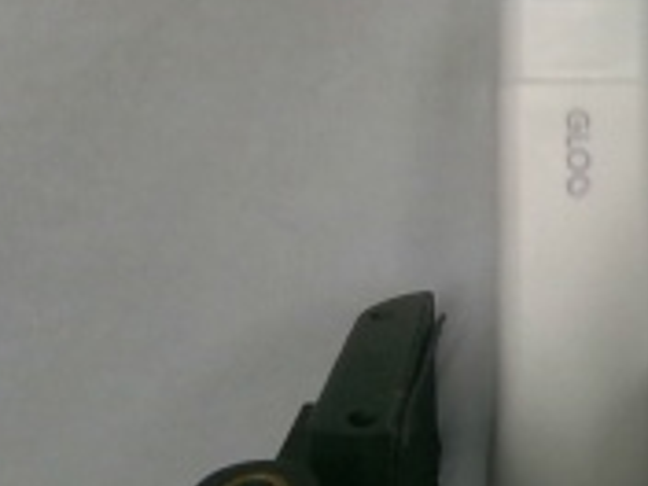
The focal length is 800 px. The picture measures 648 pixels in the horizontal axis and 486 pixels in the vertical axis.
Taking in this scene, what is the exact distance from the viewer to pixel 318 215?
0.12m

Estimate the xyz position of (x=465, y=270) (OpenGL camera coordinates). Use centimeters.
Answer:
(2.0, -0.4, -11.3)

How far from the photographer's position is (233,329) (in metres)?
0.12

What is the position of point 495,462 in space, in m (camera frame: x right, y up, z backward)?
(0.020, -0.025, -0.088)

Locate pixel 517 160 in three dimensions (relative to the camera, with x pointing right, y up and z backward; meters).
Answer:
(0.023, 0.010, -0.093)

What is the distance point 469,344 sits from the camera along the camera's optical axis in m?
0.11

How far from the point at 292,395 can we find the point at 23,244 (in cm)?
4.5

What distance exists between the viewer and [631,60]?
0.09 meters

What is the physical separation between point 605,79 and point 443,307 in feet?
0.13

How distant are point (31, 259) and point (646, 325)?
8.8cm

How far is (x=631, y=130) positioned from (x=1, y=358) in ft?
0.30

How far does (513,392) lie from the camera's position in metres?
0.09

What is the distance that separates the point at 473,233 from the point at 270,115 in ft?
0.11

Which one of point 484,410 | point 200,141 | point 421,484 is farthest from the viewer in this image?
point 200,141

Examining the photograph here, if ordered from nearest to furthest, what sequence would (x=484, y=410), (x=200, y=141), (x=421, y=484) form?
(x=421, y=484)
(x=484, y=410)
(x=200, y=141)

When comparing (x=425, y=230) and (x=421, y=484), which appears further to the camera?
(x=425, y=230)

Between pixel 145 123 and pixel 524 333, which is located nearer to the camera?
pixel 524 333

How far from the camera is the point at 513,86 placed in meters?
0.10

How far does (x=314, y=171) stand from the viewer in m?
0.12

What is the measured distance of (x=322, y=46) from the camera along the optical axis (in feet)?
0.40

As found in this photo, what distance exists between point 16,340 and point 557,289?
3.10 inches

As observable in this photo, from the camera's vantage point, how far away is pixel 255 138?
12.2cm

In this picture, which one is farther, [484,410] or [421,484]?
[484,410]
